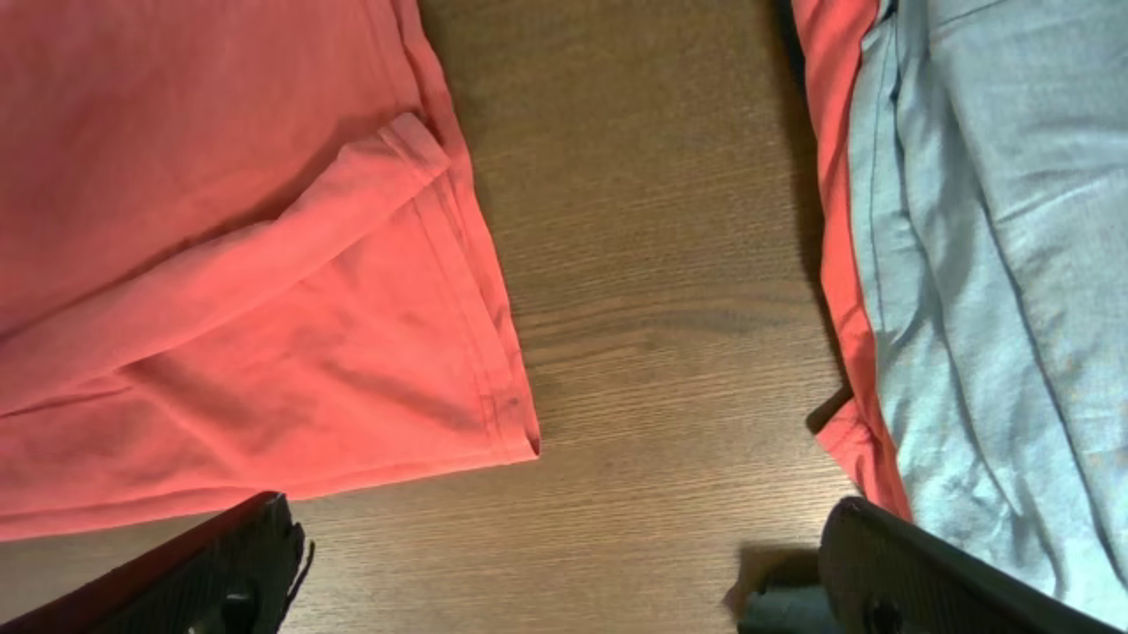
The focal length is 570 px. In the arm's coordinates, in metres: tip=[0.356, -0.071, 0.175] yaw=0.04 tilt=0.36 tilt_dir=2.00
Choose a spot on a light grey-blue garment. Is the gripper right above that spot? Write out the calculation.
Light grey-blue garment: pixel (989, 113)
Going straight down, the gripper lands at: (615, 351)
Offset right in the image ≈ 0.129 m
Offset up in the image ≈ 0.094 m
Image right, in the arm's axes = (cos(yaw), sin(yaw)) = (cos(0.04), sin(0.04)) = (0.999, 0.040)
Image up, in the arm's axes = (-sin(yaw), cos(yaw)) = (-0.040, 0.999)
Move = offset right · image right + offset up · image up = 0.129 · (0.999, 0.040) + 0.094 · (-0.040, 0.999) = (0.125, 0.099) m
Goal = tip + move = (0.356, -0.071) + (0.125, 0.099) = (0.481, 0.028) m
Length of the move = √(0.125² + 0.099²) = 0.159 m
Lined up (within 0.02 m)? 0.159 ≥ 0.02, so no
